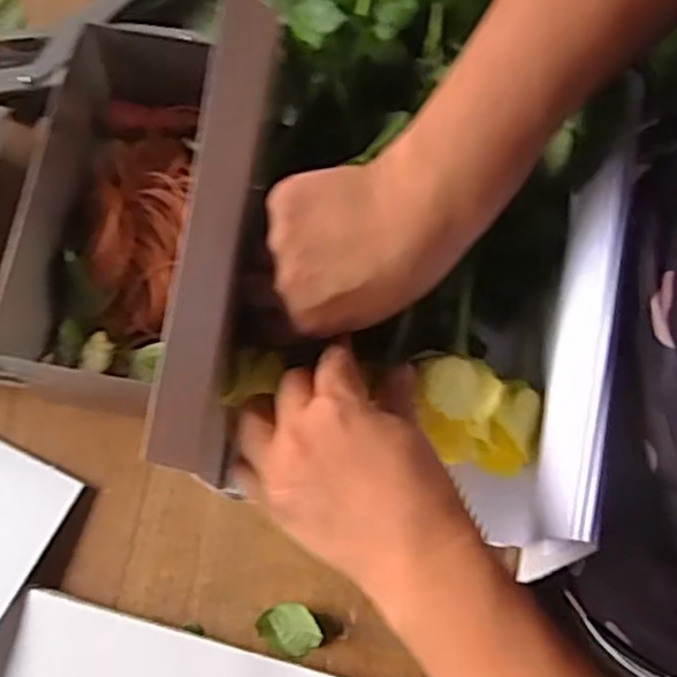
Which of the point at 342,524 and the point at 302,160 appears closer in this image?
the point at 342,524

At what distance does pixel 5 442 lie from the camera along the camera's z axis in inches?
18.93

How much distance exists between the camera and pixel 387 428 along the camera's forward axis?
0.305 metres

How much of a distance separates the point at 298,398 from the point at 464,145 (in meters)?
0.118

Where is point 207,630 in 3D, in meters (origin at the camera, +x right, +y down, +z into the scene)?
(-0.079, 0.175, 0.444)

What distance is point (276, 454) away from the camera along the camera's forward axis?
314 millimetres

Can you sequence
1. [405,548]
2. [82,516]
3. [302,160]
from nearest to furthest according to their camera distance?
[405,548], [302,160], [82,516]

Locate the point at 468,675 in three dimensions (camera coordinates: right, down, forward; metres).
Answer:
(0.045, 0.118, 0.261)

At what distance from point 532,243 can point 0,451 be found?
0.336 metres

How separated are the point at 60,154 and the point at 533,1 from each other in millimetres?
317

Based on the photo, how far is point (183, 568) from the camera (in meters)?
0.460

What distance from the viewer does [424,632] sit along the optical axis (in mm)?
272

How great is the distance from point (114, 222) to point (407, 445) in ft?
0.861

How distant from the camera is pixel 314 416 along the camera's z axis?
0.310m

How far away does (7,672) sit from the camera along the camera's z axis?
1.391 feet

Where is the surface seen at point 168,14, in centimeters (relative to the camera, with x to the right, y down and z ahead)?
(-12.1, -22.2, 58.7)

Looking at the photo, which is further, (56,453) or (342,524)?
(56,453)

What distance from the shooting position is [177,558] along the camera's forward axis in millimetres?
462

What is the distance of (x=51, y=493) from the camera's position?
18.39 inches

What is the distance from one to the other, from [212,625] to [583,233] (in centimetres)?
29.5

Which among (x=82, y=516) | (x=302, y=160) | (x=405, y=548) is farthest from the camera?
(x=82, y=516)

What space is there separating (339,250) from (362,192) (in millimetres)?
24

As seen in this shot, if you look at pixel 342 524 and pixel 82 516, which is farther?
pixel 82 516
